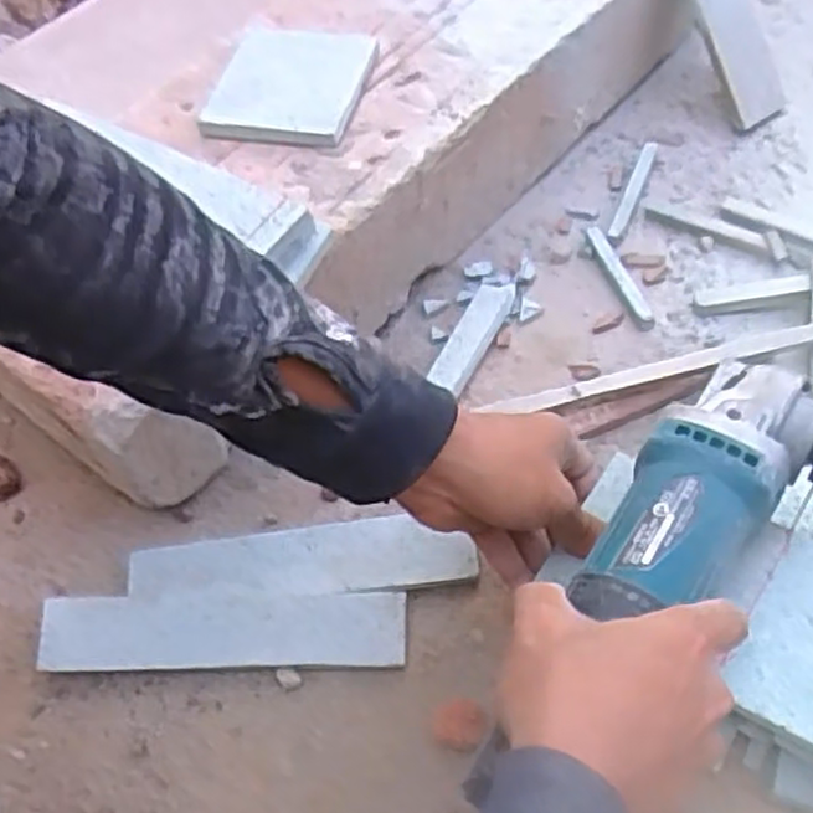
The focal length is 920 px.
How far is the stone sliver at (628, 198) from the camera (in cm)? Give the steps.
Edge pixels: (654, 142), (612, 242)
Real span ≈ 7.9 cm
Apparent span = √((654 − 612)² + (242 − 142)²) = 108 px
Depth = focal length × real span ÷ apparent span = 920 × 7.9 ÷ 108 = 67.3 cm
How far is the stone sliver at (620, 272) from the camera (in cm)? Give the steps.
Edge pixels: (586, 225), (651, 327)
Real span ≈ 8.2 cm
Apparent span = √((651 − 586)² + (327 − 225)²) = 121 px
Depth = focal length × real span ÷ apparent span = 920 × 8.2 ÷ 121 = 62.3 cm
